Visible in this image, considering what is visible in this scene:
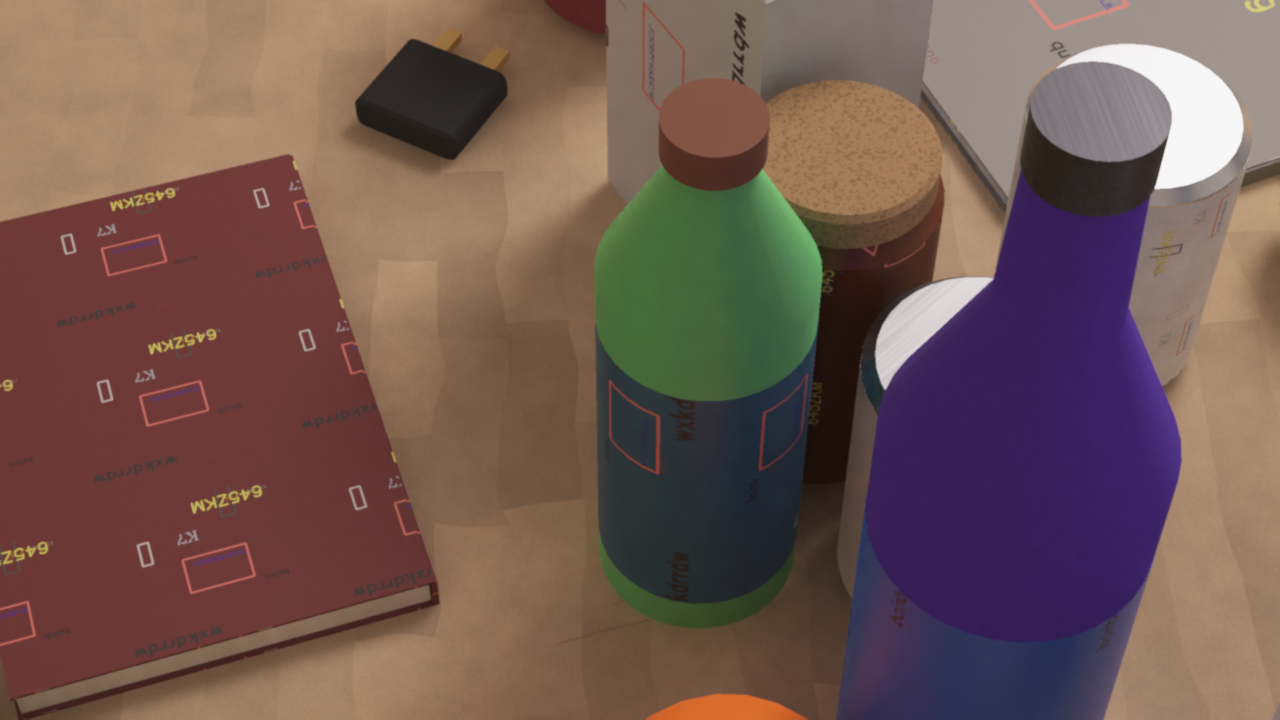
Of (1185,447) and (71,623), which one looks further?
(1185,447)

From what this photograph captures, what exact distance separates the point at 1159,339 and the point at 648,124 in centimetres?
19.4

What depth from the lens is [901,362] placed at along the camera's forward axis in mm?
697

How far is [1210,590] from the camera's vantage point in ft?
2.552

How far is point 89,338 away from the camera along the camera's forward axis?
826 millimetres

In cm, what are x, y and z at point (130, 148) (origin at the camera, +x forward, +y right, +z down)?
(90.3, -19.7, -8.2)

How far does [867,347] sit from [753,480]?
53 mm

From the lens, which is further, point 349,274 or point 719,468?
point 349,274

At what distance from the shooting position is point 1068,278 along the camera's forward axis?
20.30 inches

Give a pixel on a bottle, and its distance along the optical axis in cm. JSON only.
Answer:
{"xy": [704, 369], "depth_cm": 66.1}

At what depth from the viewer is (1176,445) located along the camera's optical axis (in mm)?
577

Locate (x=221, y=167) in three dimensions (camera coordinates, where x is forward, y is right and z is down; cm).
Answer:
(89.7, -16.1, -7.4)

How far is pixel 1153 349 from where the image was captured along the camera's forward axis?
803mm

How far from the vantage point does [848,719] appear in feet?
2.214

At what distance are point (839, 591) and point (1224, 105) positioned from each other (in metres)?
0.204

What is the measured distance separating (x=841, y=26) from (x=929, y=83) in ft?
0.607

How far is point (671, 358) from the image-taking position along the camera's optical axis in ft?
2.166

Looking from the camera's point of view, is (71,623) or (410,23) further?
(410,23)
